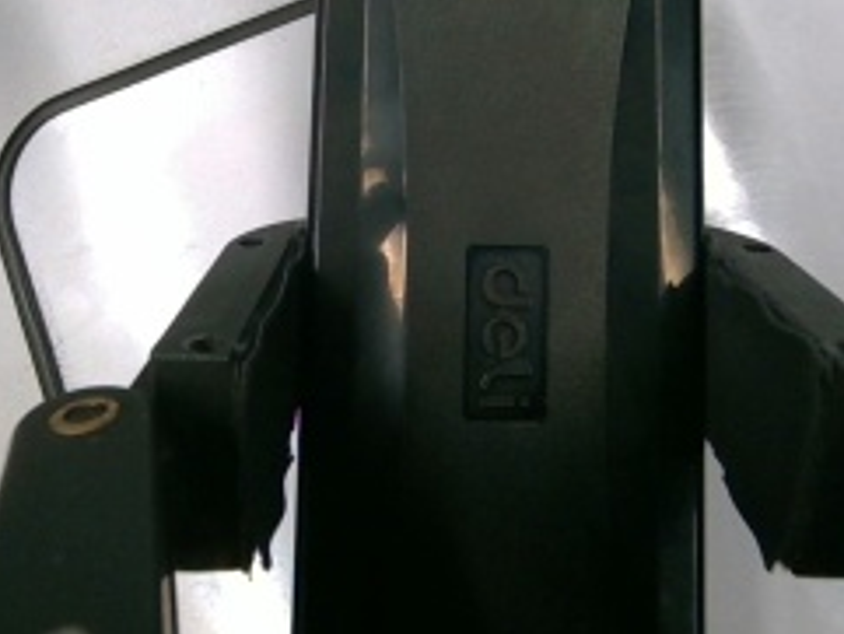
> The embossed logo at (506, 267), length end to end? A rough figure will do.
2 centimetres
